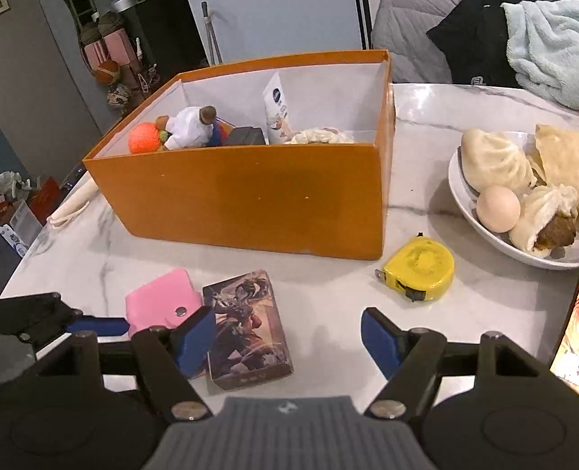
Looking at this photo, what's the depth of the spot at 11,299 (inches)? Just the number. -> 7.7
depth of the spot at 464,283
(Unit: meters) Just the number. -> 0.252
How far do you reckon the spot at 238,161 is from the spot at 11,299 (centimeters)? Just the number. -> 21.5
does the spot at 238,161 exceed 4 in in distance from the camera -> Yes.
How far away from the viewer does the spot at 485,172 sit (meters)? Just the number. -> 0.266
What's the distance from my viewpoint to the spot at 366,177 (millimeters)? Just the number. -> 222
